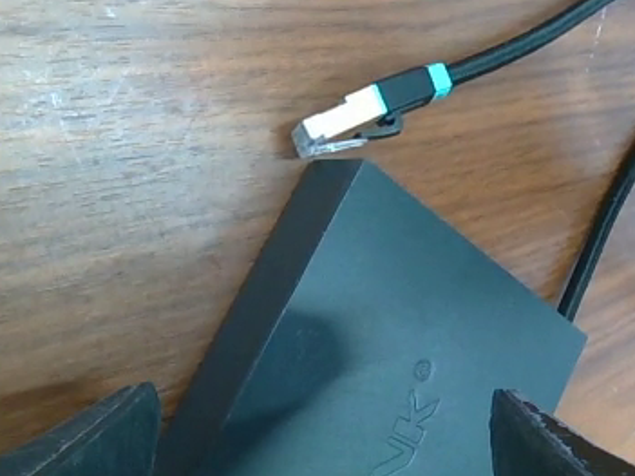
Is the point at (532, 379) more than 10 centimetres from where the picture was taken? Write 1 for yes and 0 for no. 1
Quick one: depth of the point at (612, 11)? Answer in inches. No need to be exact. 10 inches
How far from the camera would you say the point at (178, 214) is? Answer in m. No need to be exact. 0.17 metres
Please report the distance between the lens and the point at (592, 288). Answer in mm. 248 millimetres
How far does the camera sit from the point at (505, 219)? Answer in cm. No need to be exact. 22 centimetres
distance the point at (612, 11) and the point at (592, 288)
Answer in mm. 96 millimetres
